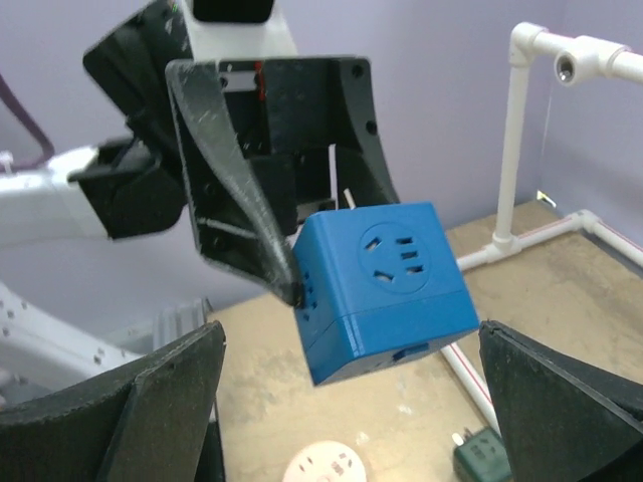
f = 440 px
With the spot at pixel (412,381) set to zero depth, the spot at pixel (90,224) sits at -10.8 inches.
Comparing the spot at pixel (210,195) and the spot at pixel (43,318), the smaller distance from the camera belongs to the spot at pixel (210,195).
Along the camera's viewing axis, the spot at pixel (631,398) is 2.7 inches out.
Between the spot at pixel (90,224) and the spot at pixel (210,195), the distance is 6.5 inches.
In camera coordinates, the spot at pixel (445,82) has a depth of 28.9 inches.
